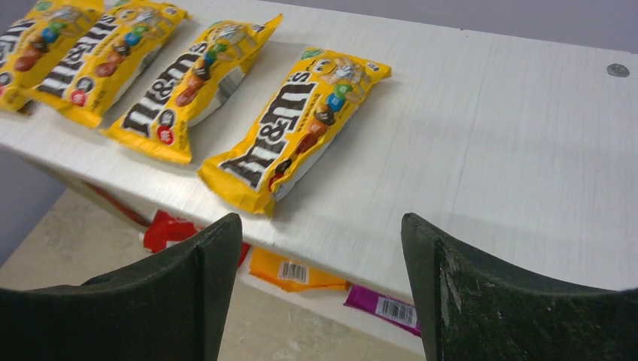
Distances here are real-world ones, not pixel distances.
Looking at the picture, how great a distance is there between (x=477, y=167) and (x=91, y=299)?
18.0 cm

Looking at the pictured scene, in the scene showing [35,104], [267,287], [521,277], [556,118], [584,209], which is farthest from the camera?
[267,287]

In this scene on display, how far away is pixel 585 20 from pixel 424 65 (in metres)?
0.20

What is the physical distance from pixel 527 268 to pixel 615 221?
52 mm

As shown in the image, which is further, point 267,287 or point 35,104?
point 267,287

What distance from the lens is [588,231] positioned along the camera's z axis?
15.8cm

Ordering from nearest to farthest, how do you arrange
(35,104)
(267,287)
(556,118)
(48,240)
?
(556,118)
(35,104)
(267,287)
(48,240)

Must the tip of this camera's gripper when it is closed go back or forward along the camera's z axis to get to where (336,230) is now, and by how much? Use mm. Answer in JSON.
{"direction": "forward", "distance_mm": 23}

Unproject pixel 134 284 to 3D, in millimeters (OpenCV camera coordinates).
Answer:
(-40, 21, 68)

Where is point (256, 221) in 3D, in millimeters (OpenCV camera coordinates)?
(-38, 19, 180)

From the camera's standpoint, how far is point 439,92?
0.21m

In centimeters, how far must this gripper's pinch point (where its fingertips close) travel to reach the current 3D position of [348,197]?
3.6

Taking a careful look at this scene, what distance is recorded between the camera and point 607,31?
300mm

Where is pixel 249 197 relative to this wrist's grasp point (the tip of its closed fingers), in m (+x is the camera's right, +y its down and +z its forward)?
(-0.038, -0.009, 0.023)

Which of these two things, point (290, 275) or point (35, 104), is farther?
point (290, 275)

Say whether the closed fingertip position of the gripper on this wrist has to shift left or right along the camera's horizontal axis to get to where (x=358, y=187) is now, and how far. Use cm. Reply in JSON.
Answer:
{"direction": "right", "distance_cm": 2.0}

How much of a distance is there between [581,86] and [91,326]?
0.26 meters

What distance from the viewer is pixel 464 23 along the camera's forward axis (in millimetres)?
346

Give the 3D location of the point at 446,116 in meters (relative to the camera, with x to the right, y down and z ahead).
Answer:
(0.075, -0.043, 0.201)

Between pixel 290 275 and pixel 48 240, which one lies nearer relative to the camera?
pixel 290 275

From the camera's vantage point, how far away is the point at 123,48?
234mm

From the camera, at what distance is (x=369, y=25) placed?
25.0 cm

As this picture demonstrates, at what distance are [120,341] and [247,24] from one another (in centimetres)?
21.3

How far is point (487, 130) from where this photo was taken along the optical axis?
0.631ft

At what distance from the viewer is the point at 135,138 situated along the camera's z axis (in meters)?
0.20

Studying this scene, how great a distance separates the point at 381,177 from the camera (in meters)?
0.18

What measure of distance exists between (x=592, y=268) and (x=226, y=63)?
23.4 cm
